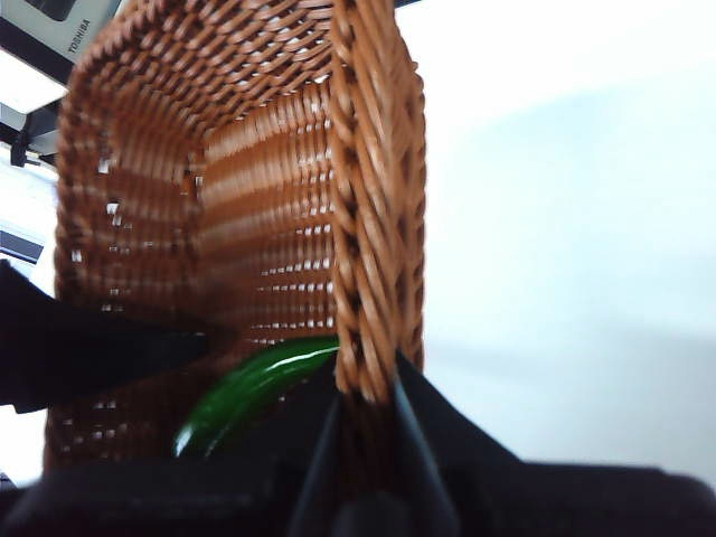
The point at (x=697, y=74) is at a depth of 29.2 centimeters.
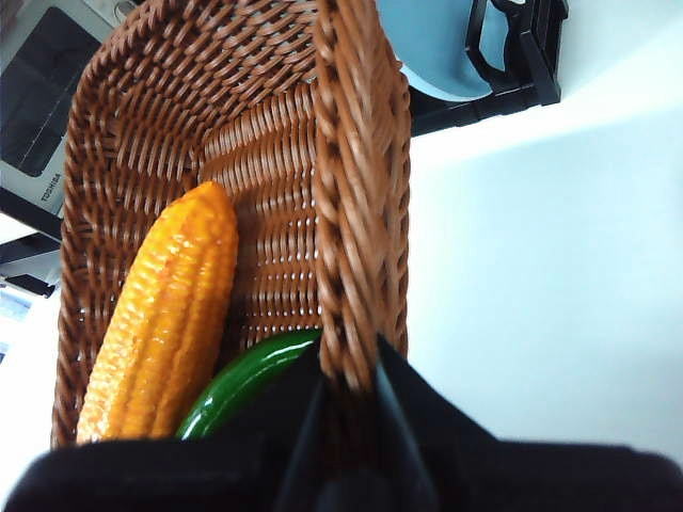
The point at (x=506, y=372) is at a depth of 33.8 centimeters.
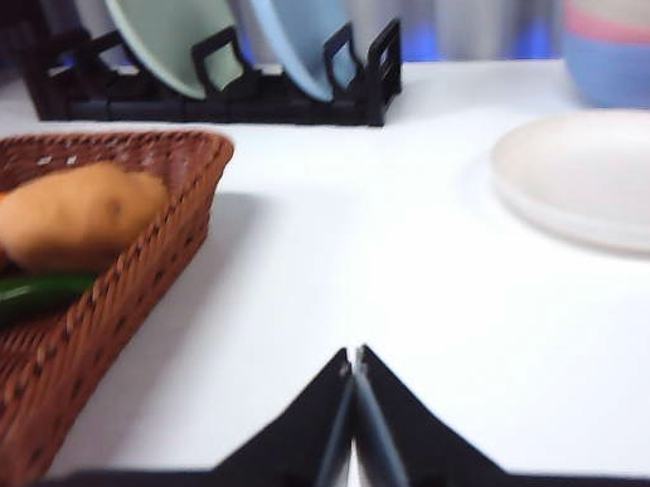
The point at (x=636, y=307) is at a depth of 30.6 centimeters.
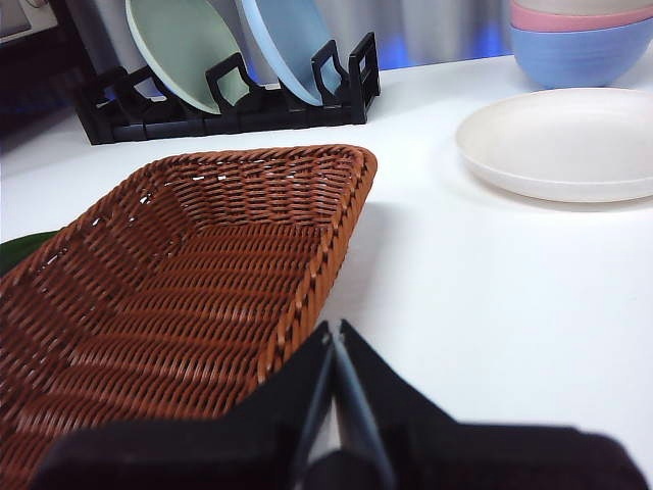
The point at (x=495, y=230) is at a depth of 33.8 centimeters.
